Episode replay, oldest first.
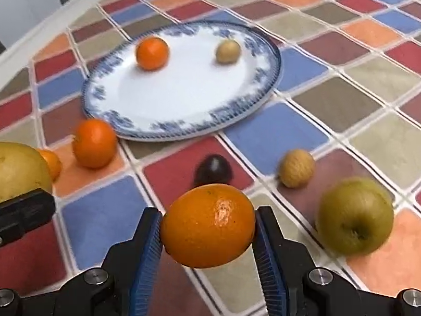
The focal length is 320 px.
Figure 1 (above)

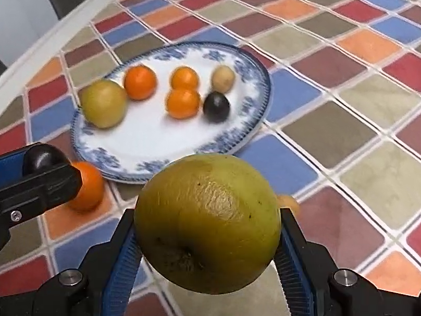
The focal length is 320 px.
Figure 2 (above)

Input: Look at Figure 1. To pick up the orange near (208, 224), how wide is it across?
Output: around 3.2 centimeters
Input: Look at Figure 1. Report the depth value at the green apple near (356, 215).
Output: around 15.8 centimeters
